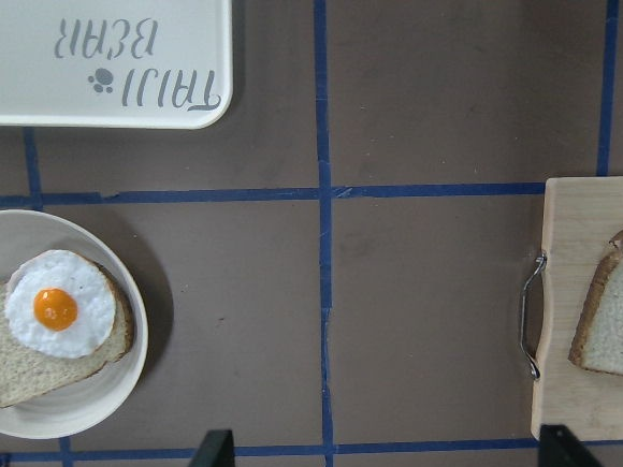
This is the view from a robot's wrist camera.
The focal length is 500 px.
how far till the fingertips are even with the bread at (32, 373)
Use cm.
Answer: 26.4
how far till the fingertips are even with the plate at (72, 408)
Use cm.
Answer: 27.2
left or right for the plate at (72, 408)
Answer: left
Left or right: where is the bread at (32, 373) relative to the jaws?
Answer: left
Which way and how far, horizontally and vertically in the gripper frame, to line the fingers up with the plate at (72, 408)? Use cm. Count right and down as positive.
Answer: [-25.6, 10.8]
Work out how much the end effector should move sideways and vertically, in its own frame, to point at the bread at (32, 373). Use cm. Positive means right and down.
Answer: [-28.5, 7.2]
